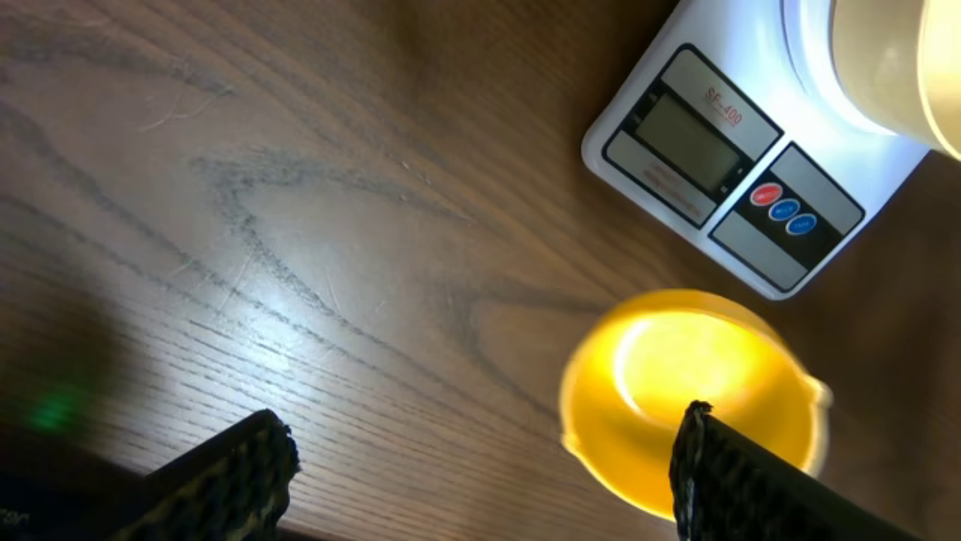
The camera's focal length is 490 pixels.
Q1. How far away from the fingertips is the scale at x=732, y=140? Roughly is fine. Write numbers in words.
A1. one hundred eighty-seven millimetres

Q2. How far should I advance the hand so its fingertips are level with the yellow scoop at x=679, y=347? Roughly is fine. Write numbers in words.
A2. forty-six millimetres

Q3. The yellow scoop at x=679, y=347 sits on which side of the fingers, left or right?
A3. right

